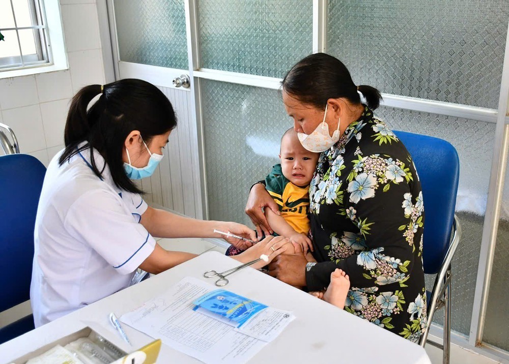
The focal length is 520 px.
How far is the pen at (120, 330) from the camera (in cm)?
115.0
